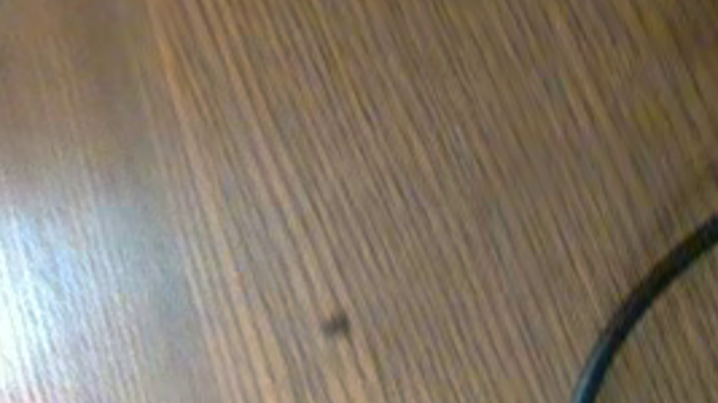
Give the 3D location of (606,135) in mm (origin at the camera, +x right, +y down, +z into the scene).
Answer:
(42, -11, 142)

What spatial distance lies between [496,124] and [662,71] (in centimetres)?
3.1

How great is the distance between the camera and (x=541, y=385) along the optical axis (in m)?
0.150

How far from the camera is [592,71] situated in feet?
0.469

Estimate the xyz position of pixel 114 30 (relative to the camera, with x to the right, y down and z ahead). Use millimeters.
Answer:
(-52, -37, 197)

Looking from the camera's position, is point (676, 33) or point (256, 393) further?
point (256, 393)

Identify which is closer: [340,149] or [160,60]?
[340,149]

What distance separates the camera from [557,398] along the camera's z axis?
0.486 ft

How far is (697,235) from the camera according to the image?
0.134 metres

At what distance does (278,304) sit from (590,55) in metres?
0.079

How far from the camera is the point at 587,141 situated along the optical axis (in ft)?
0.472

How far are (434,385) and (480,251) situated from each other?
27mm

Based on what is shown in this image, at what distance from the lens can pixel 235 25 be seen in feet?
0.592

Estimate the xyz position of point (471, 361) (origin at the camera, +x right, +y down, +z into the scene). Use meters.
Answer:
(0.021, 0.029, 0.156)

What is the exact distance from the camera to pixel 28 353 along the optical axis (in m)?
0.213

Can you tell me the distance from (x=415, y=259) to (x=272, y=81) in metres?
0.046

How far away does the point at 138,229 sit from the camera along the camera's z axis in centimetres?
19.5

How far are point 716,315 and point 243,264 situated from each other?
0.306 ft

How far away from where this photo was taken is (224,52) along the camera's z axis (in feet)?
0.598

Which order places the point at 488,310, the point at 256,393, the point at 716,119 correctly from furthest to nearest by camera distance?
the point at 256,393 > the point at 488,310 > the point at 716,119

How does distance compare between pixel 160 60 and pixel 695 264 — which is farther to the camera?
pixel 160 60

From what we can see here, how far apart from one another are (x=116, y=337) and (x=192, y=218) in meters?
0.033

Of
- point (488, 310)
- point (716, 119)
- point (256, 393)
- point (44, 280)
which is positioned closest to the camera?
point (716, 119)
